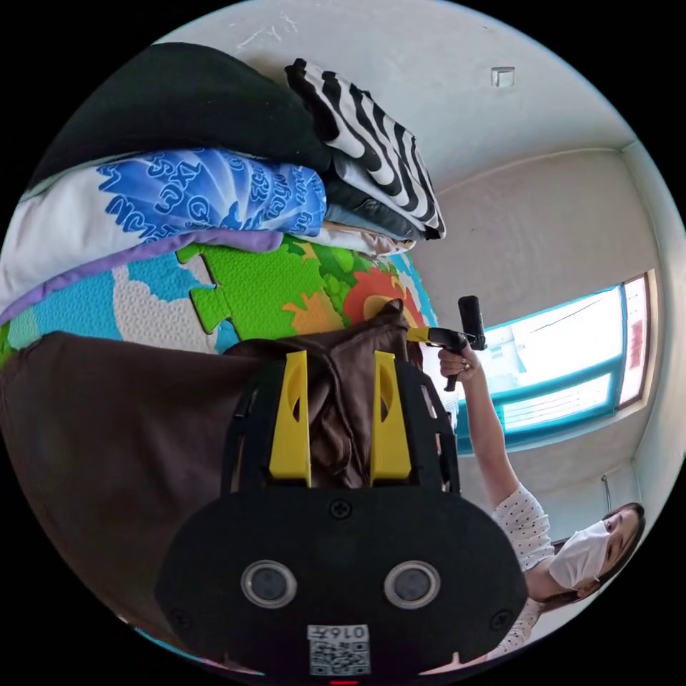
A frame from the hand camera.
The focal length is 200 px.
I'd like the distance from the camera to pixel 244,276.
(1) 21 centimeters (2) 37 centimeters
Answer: (1) 21 centimeters
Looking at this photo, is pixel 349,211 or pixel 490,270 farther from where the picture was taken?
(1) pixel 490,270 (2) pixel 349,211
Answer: (1) pixel 490,270
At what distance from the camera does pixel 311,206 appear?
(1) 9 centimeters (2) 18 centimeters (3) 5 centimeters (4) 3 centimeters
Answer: (2) 18 centimeters
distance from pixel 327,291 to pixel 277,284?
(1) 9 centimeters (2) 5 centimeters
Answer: (1) 9 centimeters
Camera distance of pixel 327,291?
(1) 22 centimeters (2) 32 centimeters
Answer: (2) 32 centimeters
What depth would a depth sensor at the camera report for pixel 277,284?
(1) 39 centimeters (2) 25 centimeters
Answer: (2) 25 centimeters
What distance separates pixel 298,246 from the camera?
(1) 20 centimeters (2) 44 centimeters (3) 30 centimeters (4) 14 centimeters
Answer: (3) 30 centimeters
